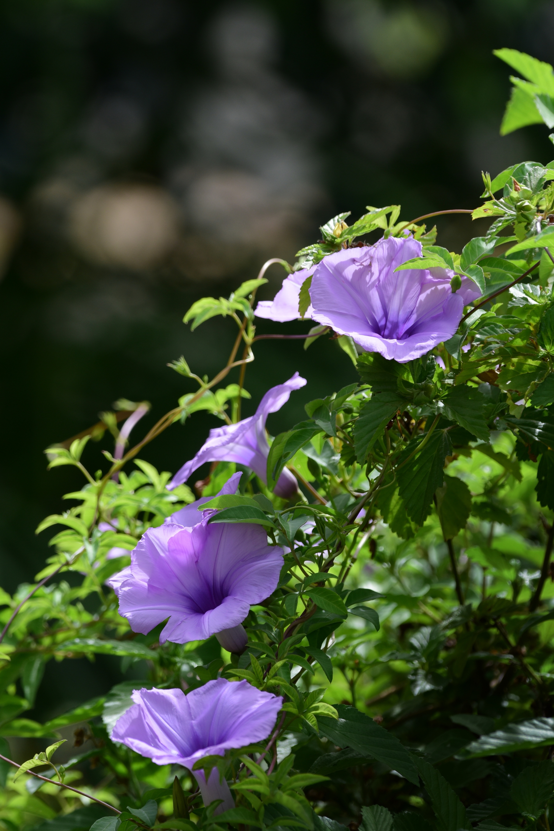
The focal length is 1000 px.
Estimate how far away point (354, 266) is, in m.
0.440
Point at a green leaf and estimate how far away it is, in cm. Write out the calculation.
Location: (368, 740)
Edges: (320, 715), (418, 776)
Size in pixels = sqrt((418 - 320)^2 + (776 - 715)^2) = 115 px
True size ≈ 5.0 cm
Depth = focal length * true size / size in pixels = 1000 * 5.0 / 115 = 43.5 cm
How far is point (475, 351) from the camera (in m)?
0.458
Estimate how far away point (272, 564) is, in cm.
43.2
